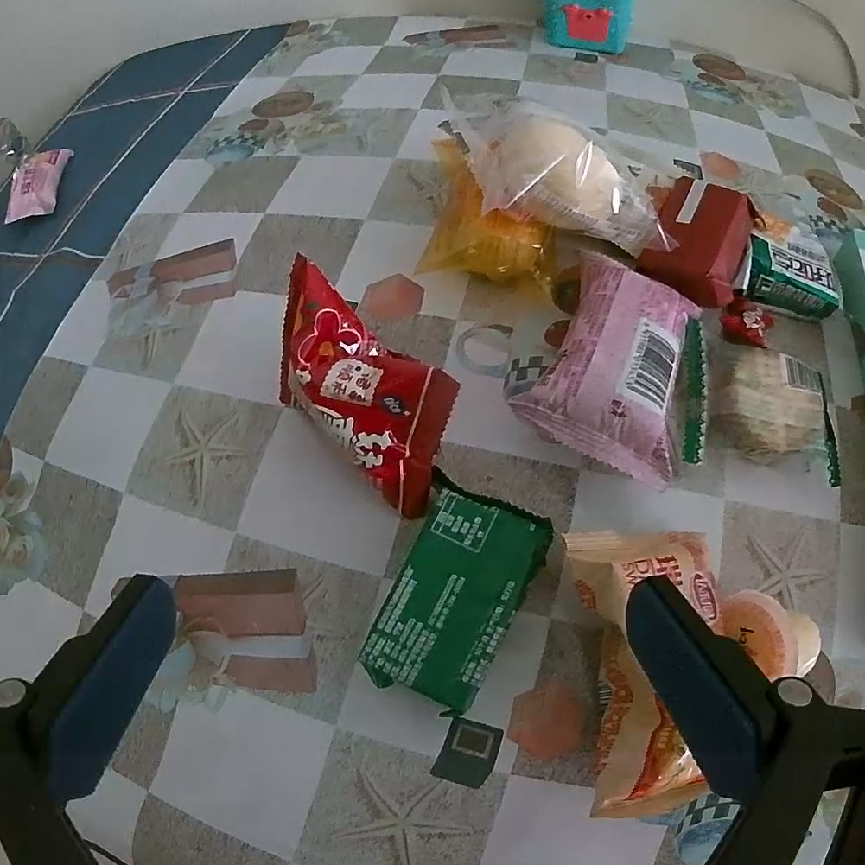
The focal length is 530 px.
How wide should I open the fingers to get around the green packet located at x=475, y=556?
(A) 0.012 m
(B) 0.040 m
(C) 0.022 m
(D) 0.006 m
B
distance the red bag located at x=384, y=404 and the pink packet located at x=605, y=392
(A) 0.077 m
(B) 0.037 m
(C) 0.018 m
A
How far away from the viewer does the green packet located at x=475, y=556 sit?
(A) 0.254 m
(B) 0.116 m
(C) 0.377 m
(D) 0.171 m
D
